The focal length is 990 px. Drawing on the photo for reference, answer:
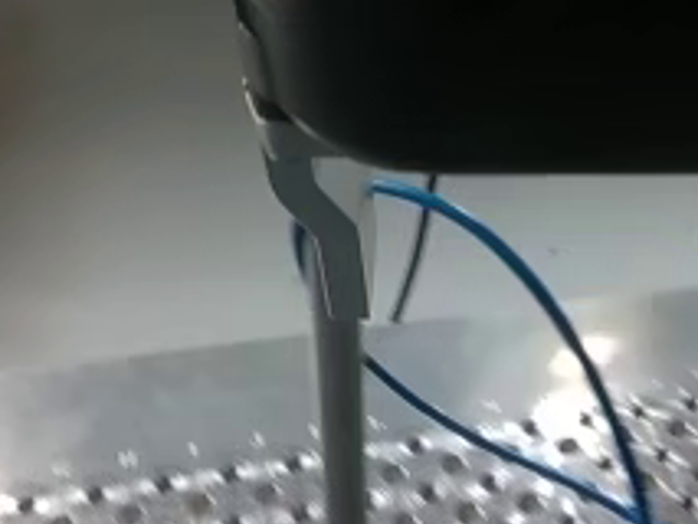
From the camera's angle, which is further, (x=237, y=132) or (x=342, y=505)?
(x=237, y=132)

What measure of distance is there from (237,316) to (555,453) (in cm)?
114.6

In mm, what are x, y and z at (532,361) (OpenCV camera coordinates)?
(67, 37, 359)

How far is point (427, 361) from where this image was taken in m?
0.361

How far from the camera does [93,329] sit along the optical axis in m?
1.431

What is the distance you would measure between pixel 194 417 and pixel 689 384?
0.173m

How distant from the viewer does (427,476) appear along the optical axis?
1.047 ft

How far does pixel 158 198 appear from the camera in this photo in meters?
1.681

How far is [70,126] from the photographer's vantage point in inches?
73.00

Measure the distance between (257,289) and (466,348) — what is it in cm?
113.9

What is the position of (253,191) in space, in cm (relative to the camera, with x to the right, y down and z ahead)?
(-15.7, -11.8, 169.2)

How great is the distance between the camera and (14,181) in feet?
5.619

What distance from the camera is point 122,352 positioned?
139.3cm

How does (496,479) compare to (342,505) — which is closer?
(342,505)

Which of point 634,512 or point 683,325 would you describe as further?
point 683,325

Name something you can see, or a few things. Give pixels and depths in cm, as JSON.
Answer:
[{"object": "thin post", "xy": [339, 463], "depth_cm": 24.6}]

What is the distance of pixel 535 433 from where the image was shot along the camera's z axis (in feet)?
1.088

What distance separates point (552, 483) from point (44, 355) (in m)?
1.178
